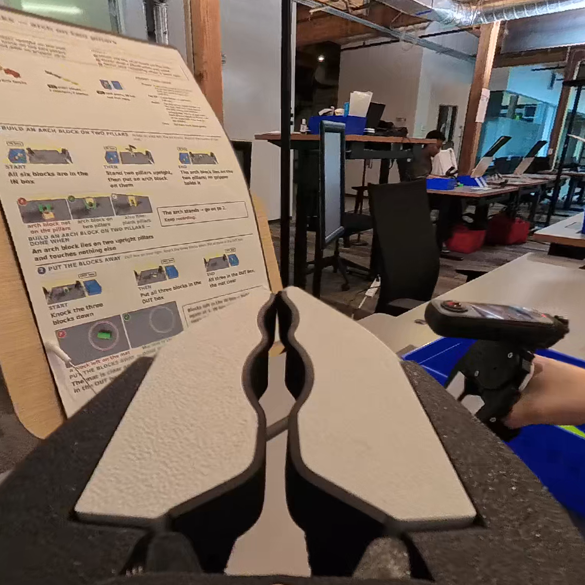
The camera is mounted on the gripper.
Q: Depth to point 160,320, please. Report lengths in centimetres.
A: 45.0cm
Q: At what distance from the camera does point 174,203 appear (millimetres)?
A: 484mm
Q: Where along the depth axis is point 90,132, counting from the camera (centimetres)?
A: 44.2cm
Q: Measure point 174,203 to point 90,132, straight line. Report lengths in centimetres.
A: 10.7cm
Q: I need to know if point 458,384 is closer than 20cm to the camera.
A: nope
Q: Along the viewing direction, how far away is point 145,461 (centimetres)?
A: 6.9cm
